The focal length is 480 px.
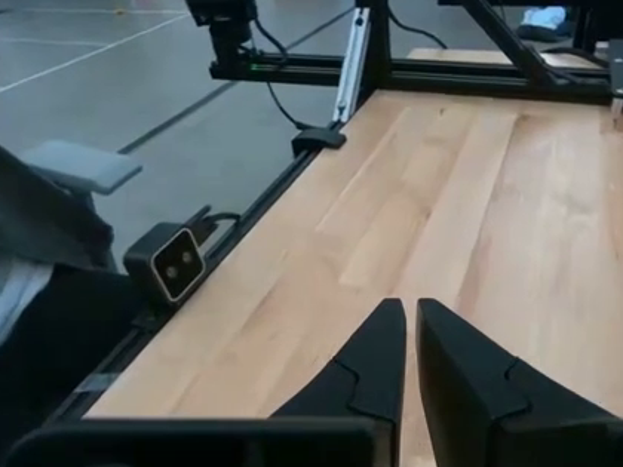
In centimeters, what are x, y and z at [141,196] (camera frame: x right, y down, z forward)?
(-70.9, -15.6, 213.8)

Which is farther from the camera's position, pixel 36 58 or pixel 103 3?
pixel 103 3

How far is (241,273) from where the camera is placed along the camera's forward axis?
392 millimetres

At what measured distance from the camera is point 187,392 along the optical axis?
12.10 inches

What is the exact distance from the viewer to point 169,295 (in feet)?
1.172

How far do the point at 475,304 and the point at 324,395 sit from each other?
28.8 cm

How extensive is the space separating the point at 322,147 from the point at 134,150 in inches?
85.84

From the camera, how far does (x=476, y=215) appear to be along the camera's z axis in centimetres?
40.9

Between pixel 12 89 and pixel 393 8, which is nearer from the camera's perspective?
pixel 393 8

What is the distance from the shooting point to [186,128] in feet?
8.698

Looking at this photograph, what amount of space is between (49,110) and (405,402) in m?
3.343

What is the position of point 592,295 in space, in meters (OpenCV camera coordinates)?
(0.197, 0.044, 0.316)

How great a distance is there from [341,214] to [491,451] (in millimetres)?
378

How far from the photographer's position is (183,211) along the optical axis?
199.5 centimetres

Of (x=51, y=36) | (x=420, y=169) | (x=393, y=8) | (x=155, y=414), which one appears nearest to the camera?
(x=155, y=414)

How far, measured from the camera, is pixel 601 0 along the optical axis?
0.853 metres

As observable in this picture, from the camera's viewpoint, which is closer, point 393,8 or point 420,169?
point 420,169

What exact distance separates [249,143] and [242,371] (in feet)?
7.149

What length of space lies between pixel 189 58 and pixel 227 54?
3129 mm

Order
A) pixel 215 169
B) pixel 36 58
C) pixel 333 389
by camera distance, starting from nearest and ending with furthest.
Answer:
1. pixel 333 389
2. pixel 215 169
3. pixel 36 58

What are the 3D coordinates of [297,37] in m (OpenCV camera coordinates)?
(-0.093, -1.433, 3.565)

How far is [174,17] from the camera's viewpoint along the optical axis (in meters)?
4.699

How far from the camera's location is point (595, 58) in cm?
61.4
